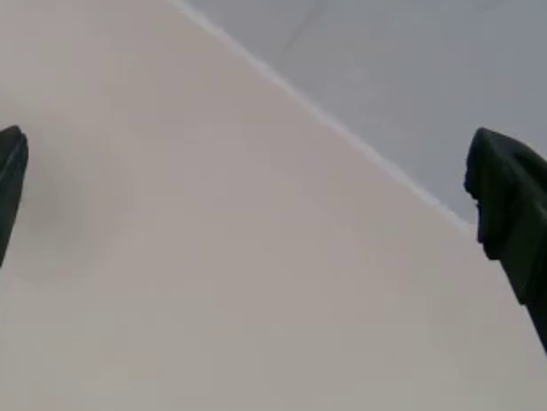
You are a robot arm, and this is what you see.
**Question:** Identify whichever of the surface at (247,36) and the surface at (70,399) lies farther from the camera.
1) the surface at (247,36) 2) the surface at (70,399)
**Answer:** 1) the surface at (247,36)

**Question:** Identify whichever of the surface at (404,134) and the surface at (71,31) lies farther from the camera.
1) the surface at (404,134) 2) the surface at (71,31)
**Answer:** 1) the surface at (404,134)

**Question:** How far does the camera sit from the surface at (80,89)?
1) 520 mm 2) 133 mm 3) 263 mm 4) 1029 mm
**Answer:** 1) 520 mm

